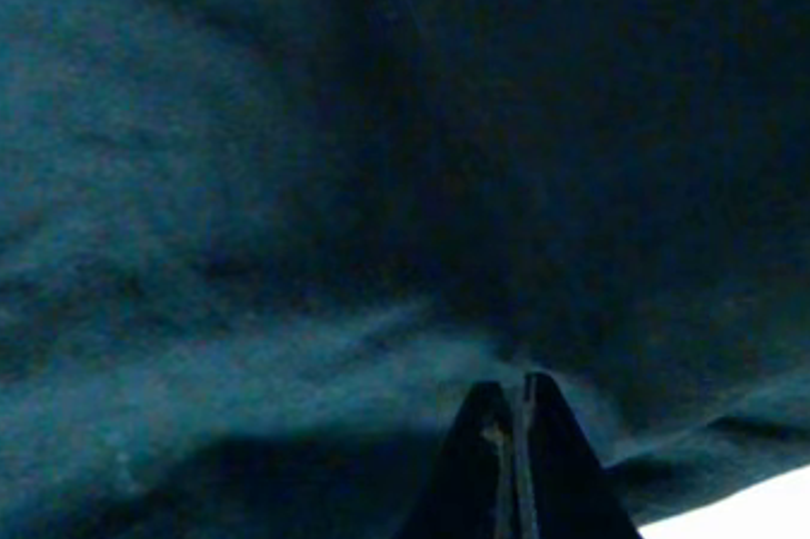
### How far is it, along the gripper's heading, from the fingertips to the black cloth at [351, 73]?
Estimated 0.024 m.

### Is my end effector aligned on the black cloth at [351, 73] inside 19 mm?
no

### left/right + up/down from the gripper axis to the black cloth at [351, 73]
It's 0.020 m left and 0.039 m up.

